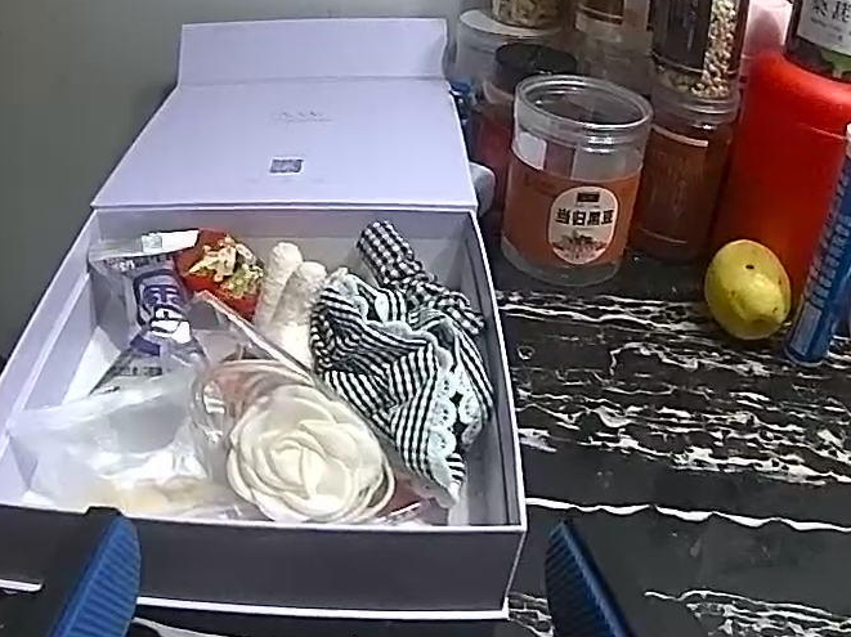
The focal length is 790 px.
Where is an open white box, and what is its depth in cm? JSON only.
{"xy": [28, 396], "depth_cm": 35.5}
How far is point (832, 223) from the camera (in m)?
0.367
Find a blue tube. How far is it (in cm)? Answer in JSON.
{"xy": [840, 243], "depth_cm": 36.5}
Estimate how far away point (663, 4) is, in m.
0.424
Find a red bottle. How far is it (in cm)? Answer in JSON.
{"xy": [800, 155], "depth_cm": 39.7}
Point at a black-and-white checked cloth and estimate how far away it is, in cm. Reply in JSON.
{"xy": [403, 346], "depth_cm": 34.1}
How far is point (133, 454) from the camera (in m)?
0.333
